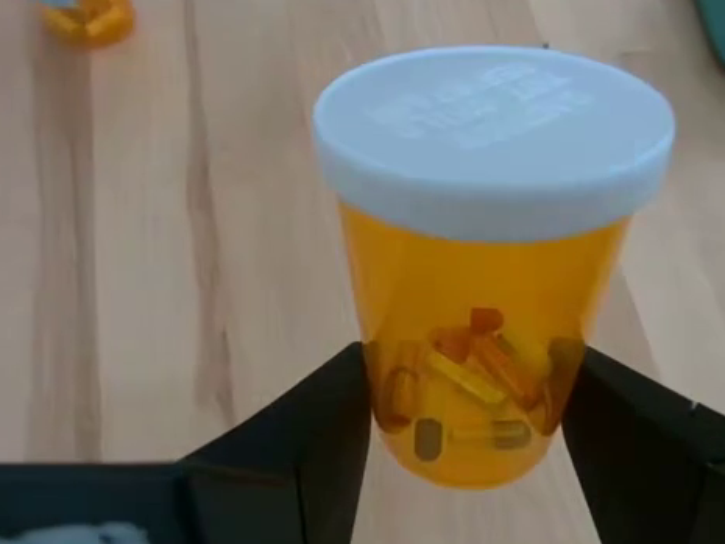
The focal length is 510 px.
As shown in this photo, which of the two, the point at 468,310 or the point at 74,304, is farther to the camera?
the point at 74,304

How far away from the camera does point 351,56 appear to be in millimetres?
263

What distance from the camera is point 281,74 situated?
0.26 m

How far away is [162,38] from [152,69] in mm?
19

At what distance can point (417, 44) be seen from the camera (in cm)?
27.0

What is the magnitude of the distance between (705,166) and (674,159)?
0.02 m

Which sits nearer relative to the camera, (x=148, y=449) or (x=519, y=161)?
(x=519, y=161)

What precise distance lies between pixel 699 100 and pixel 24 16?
35.8 cm

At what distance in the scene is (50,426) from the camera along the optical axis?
0.639ft

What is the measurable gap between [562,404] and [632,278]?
0.18 m

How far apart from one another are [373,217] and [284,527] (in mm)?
35

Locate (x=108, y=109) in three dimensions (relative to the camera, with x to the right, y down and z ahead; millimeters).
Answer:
(-114, -73, 240)

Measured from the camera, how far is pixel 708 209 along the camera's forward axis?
0.832 ft

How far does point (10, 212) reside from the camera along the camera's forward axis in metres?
0.22

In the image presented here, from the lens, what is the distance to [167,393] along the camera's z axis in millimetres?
202

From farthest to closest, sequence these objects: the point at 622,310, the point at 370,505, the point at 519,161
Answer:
the point at 622,310 → the point at 370,505 → the point at 519,161

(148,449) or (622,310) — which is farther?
(622,310)

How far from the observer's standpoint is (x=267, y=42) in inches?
10.27

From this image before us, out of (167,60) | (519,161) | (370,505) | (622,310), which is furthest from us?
(167,60)

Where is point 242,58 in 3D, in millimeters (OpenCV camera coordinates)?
(-59, -106, 257)

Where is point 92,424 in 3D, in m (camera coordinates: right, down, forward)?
(-0.099, 0.056, 0.196)

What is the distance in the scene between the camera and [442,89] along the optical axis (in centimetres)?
6.3

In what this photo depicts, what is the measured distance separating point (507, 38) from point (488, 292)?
266mm
